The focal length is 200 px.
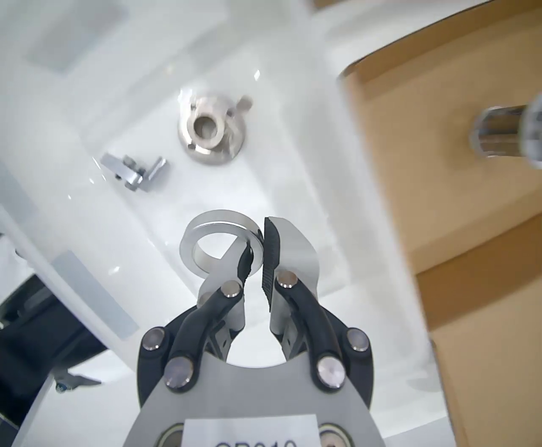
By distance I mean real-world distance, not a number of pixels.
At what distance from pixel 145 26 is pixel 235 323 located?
23.1 centimetres

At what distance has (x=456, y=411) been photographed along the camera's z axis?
0.569ft

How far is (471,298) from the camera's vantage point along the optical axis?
0.186 m

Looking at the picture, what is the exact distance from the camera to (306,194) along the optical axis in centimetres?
20.5

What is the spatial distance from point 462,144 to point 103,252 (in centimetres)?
39.8

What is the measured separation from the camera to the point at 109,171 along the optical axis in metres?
0.199

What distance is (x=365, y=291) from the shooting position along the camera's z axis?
0.243 m

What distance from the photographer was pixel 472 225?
0.715 feet

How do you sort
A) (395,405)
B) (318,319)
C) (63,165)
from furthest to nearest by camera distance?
1. (395,405)
2. (63,165)
3. (318,319)

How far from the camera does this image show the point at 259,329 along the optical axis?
0.845 ft

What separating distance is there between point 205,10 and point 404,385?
511 millimetres

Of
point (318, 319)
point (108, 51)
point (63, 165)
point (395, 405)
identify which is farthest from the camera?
point (395, 405)

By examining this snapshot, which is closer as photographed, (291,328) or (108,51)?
(291,328)

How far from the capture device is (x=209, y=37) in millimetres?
157

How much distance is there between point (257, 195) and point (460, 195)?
0.720 feet

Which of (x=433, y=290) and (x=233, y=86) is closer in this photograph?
(x=233, y=86)

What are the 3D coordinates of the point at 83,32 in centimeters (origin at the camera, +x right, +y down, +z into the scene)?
(-15.7, -16.2, 15.4)

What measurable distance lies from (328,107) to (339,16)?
7.0 centimetres

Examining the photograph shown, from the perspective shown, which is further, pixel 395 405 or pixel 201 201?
pixel 395 405

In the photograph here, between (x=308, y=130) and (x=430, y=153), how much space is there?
0.127 m

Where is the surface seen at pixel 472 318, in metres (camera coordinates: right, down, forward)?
(0.193, 0.092, 0.176)

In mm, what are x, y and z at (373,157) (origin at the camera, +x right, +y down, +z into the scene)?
(105, -61, 195)

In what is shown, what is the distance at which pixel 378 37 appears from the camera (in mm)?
157
